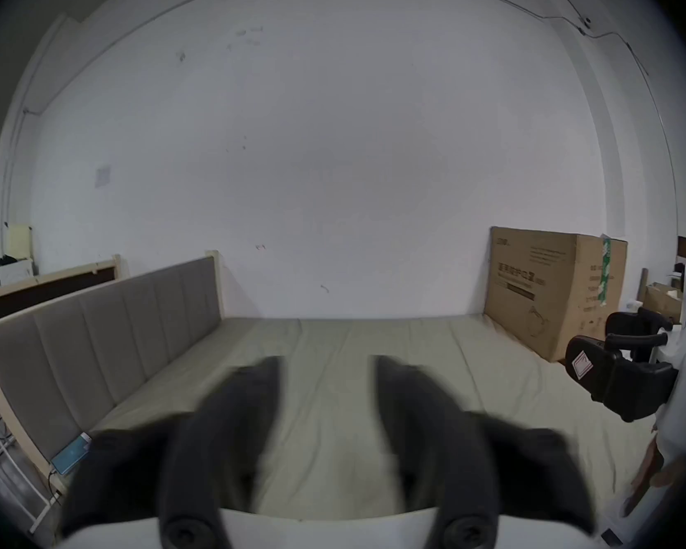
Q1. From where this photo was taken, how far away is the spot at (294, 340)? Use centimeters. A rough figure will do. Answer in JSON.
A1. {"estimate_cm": 98}

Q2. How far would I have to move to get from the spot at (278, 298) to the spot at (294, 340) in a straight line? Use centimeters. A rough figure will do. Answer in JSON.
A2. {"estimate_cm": 31}

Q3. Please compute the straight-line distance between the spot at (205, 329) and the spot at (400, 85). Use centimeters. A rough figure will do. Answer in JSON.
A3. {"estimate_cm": 163}

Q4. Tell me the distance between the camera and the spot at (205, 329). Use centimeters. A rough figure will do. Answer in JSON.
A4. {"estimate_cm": 98}

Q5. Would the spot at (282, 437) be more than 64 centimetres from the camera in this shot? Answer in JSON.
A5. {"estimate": false}

